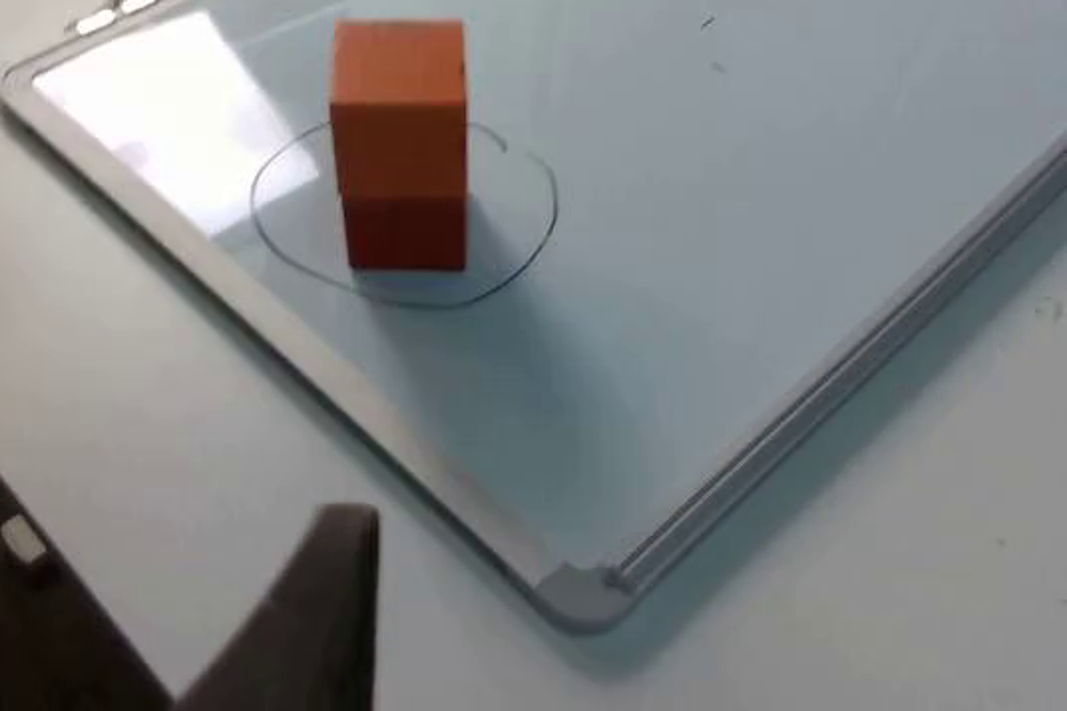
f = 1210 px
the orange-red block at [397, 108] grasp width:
48 mm
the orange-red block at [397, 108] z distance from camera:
437 mm
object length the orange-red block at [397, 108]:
103 mm
